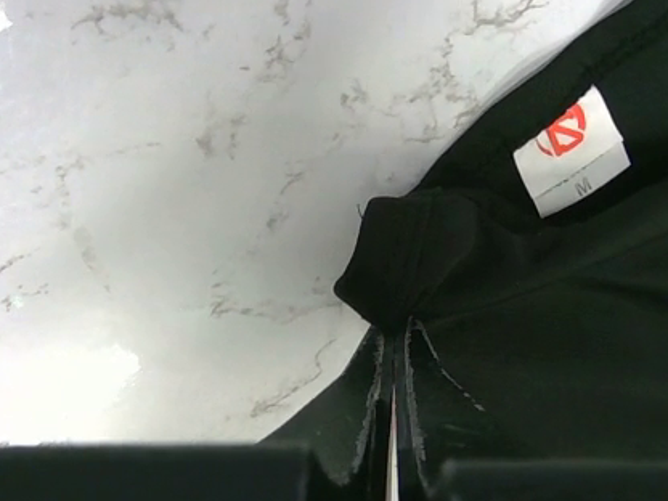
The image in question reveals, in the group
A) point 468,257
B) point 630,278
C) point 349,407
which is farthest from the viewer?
point 630,278

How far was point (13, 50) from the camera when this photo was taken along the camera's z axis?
126mm

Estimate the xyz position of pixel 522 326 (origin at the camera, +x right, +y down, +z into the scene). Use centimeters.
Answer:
(5.6, 2.3, 18.2)

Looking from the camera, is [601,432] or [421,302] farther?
[601,432]

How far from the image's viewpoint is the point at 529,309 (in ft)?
0.592

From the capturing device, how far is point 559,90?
16.1 centimetres

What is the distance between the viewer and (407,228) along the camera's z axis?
6.05 inches

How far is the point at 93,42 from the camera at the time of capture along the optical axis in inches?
5.08

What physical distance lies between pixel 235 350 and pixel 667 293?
138mm

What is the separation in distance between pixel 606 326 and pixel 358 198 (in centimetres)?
9.5

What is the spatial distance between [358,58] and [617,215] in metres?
0.090

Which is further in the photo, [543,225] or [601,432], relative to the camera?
[601,432]

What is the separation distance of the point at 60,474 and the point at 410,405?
64 millimetres

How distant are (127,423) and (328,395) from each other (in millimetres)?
78

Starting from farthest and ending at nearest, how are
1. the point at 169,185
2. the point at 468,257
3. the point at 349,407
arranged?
the point at 468,257 > the point at 169,185 > the point at 349,407

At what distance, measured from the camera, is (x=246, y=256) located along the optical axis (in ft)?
0.500

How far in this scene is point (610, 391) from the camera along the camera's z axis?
0.662 feet

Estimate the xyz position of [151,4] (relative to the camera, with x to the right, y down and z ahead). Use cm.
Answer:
(-3.6, -4.9, 13.0)

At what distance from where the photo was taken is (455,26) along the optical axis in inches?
5.88

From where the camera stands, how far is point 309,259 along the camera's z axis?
15.7cm

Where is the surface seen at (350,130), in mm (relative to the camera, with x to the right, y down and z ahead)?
(4, -28, 150)

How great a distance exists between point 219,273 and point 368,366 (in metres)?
0.054

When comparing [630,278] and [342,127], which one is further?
[630,278]
